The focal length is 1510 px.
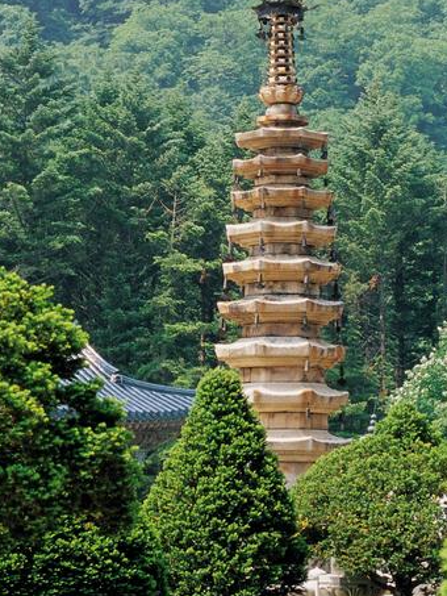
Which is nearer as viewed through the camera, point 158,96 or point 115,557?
point 115,557

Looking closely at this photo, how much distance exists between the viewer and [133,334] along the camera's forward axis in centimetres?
5453

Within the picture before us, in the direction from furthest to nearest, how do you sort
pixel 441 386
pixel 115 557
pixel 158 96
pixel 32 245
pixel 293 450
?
pixel 158 96 > pixel 32 245 > pixel 441 386 > pixel 293 450 > pixel 115 557

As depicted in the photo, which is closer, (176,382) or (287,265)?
(287,265)

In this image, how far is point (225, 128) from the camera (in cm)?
6332

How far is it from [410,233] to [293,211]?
2652 cm

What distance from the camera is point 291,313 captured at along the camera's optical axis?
108 ft

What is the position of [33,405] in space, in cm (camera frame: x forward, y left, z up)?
(791, 99, -56)

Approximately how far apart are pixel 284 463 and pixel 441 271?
2965 cm

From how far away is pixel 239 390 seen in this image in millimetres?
19059

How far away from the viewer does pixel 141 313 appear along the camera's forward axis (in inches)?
2124

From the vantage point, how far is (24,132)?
54.0 metres

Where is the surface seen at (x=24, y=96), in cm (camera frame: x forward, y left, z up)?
(5486, 717, 725)

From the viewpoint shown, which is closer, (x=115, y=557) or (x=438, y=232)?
(x=115, y=557)

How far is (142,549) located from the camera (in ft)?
58.1

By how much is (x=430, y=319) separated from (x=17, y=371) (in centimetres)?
5173

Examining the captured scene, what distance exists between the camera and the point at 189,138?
208ft

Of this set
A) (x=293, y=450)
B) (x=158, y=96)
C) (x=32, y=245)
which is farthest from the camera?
(x=158, y=96)

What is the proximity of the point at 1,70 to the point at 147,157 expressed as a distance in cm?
648

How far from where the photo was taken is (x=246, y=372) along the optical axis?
3337 cm

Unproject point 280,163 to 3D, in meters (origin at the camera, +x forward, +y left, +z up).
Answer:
(33.65, -1.27, 2.98)

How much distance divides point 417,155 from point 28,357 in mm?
50698

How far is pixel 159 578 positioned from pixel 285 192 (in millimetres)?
16546
